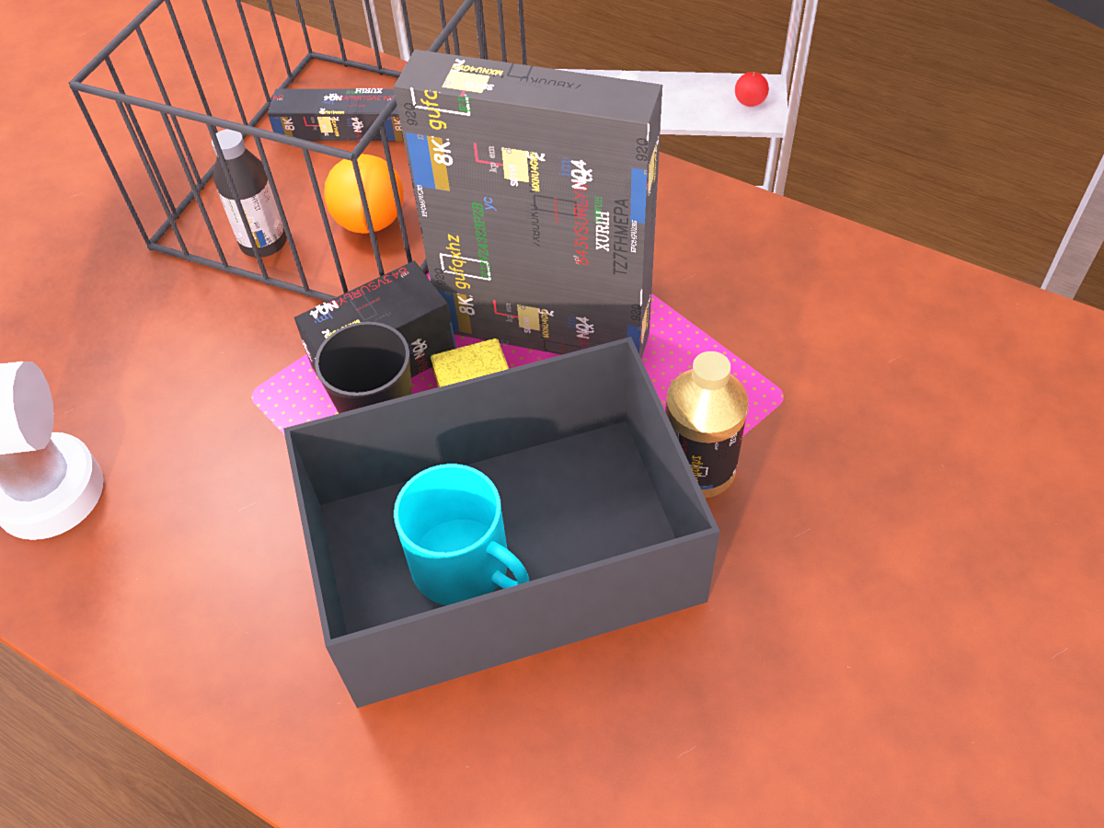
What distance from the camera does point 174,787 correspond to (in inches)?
69.61

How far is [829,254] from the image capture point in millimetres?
1132

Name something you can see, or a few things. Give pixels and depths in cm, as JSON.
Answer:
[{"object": "cup", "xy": [363, 365], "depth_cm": 98.4}]

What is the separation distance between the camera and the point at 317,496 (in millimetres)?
960

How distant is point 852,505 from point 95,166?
93.1 cm

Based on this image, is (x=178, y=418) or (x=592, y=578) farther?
(x=178, y=418)

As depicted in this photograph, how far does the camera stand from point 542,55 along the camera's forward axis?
2.865m

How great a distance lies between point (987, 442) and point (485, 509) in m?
0.464

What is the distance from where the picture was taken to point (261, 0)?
3064mm

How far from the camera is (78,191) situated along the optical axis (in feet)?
4.050

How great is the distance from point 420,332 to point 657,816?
18.80 inches

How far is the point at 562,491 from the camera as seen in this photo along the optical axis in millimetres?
970

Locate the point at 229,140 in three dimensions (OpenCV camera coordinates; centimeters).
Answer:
(-31.8, -27.0, 106.2)

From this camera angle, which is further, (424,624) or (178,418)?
(178,418)

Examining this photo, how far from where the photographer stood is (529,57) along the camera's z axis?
9.392 feet

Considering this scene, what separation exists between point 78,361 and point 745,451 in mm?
668

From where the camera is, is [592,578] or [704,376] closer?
[592,578]

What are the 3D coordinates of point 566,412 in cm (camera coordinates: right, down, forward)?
(1.3, -0.1, 97.3)
